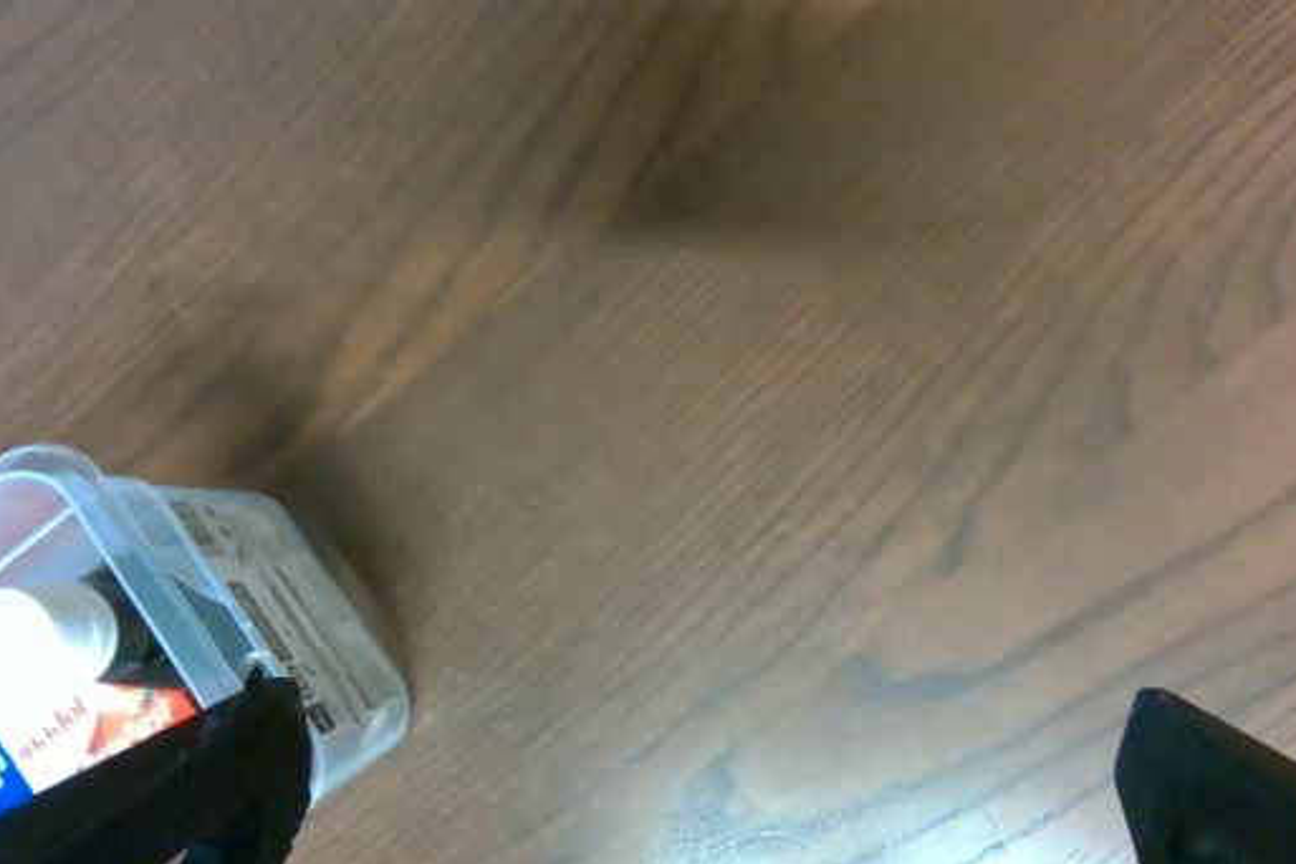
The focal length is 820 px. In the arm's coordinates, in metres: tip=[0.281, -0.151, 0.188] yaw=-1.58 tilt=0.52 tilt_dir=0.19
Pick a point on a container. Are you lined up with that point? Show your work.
Container: at (44, 526)
Where the gripper would land: (777, 594)
Error right in the picture ≈ -0.203 m
Error up in the picture ≈ 0.023 m
Picture right, in the arm's axes = (cos(yaw), sin(yaw)) = (cos(-1.58), sin(-1.58)) = (-0.009, -1.000)
Picture up, in the arm's axes = (-sin(yaw), cos(yaw)) = (1.000, -0.009)
Move = error right * picture right + error up * picture up = -0.203 * (-0.009, -1.000) + 0.023 * (1.000, -0.009) = (0.025, 0.203) m
Goal = tip + move = (0.281, -0.151) + (0.025, 0.203) = (0.306, 0.052) m
Distance to move = sqrt(0.025^2 + 0.203^2) = 0.205 m
Lined up (within 0.02 m)? 0.205 >= 0.02, so no
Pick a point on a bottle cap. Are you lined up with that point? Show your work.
Bottle cap: at (31, 635)
Where the gripper would land: (777, 594)
Error right in the picture ≈ -0.178 m
Error up in the picture ≈ -0.003 m
Picture right, in the arm's axes = (cos(yaw), sin(yaw)) = (cos(-1.58), sin(-1.58)) = (-0.009, -1.000)
Picture up, in the arm's axes = (-sin(yaw), cos(yaw)) = (1.000, -0.009)
Move = error right * picture right + error up * picture up = -0.178 * (-0.009, -1.000) + (-0.003) * (1.000, -0.009) = (-0.001, 0.178) m
Goal = tip + move = (0.281, -0.151) + (-0.001, 0.178) = (0.280, 0.027) m
Distance to move = sqrt((-0.001)^2 + 0.178^2) = 0.178 m
Lined up (within 0.02 m)? 0.178 >= 0.02, so no
